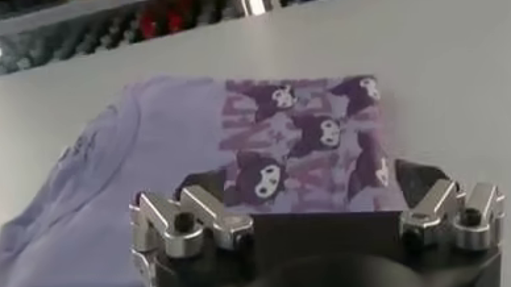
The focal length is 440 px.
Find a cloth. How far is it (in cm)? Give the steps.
Position in the image: (275, 142)
Edges: (0, 231), (378, 111)
Size in pixels = sqrt((378 - 0)^2 + (231 - 111)^2) = 397 px
Real size ≈ 32.4 cm
Distance from the camera = focal length * real size / size in pixels = 440 * 32.4 / 397 = 35.9 cm
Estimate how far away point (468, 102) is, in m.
0.333
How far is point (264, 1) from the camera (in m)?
1.023
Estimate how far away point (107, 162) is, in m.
0.392
